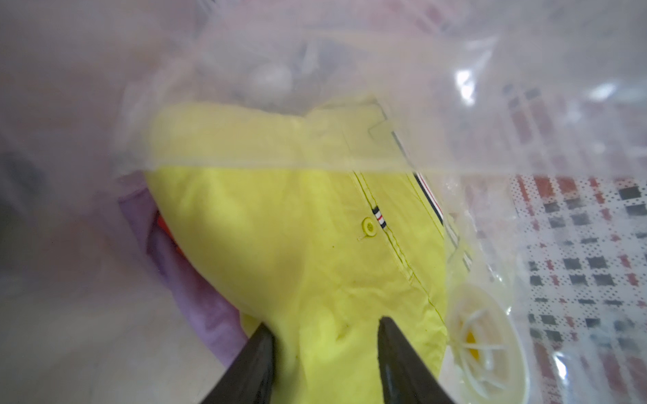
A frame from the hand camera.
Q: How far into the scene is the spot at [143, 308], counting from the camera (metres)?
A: About 0.153 m.
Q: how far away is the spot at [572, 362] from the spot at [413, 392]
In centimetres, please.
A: approx 70.6 cm
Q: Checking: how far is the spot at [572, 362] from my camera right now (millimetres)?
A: I'd say 477 mm.
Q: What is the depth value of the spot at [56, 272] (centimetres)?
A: Roughly 13.4 cm from the viewpoint.
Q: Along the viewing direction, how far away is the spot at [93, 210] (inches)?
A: About 5.9 in.
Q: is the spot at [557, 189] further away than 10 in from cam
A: yep
